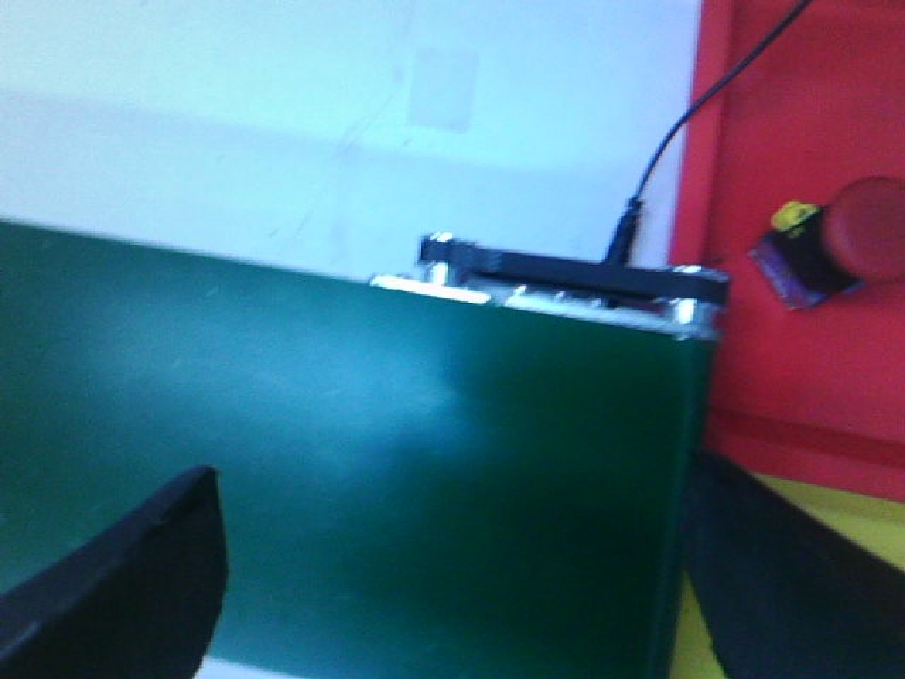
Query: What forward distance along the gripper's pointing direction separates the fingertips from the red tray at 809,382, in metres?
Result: 0.186
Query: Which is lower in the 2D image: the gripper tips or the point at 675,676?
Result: the point at 675,676
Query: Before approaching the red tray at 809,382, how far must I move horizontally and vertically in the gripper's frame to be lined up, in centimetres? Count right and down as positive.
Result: +15.6, +6.3
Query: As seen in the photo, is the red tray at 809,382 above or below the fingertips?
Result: above
